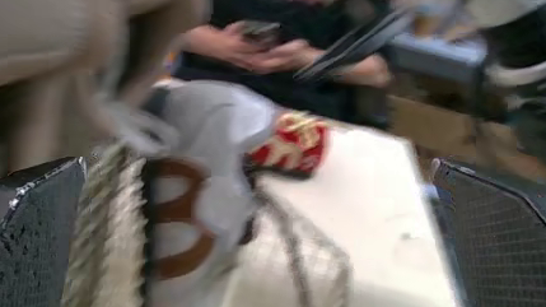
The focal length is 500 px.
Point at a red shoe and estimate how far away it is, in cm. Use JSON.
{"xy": [294, 149], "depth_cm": 61.3}
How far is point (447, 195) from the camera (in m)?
0.097
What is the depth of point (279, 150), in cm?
61.8
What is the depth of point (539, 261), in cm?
6.9
